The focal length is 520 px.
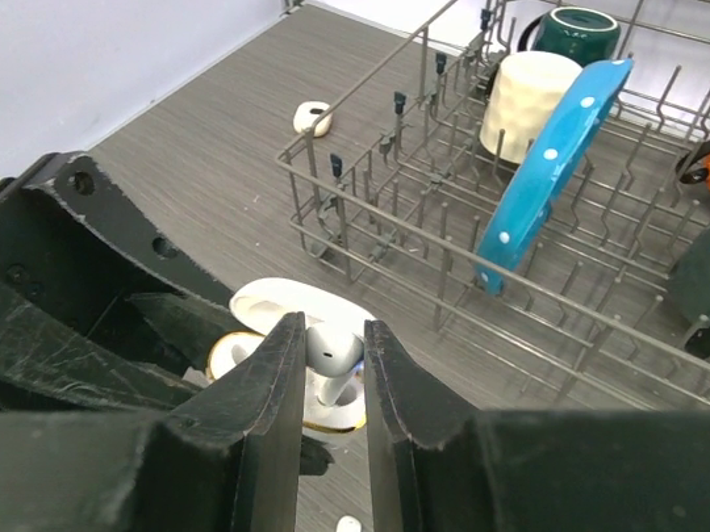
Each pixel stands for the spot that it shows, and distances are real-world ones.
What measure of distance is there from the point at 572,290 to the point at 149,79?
643 millimetres

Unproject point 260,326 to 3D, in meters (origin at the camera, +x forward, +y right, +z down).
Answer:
(0.166, -0.031, 0.020)

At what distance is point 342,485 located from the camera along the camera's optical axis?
0.399m

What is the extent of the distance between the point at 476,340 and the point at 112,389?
1.214 feet

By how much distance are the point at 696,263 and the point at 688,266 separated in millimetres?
12

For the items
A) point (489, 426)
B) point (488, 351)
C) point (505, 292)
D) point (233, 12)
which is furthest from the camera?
point (233, 12)

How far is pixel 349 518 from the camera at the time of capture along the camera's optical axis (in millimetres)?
380

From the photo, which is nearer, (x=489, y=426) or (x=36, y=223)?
(x=489, y=426)

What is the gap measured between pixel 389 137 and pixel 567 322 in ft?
0.798

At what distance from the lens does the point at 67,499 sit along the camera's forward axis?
3.0cm

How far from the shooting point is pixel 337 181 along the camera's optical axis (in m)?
0.456

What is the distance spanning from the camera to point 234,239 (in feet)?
1.804

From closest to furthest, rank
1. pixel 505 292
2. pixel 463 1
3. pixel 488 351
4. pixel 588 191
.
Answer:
pixel 488 351
pixel 505 292
pixel 588 191
pixel 463 1

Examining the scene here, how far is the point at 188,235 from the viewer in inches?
21.93

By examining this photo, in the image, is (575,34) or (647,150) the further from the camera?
(647,150)

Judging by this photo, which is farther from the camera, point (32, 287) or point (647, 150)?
point (647, 150)

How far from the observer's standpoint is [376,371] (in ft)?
0.336

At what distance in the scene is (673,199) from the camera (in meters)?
0.540

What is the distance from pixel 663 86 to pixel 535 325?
0.369m

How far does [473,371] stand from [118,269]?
344 millimetres

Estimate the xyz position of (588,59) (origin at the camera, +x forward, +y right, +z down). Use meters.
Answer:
(0.538, 0.242, -0.214)

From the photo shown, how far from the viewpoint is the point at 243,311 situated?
0.536 feet

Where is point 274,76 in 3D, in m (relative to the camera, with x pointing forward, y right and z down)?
(0.719, -0.113, -0.265)
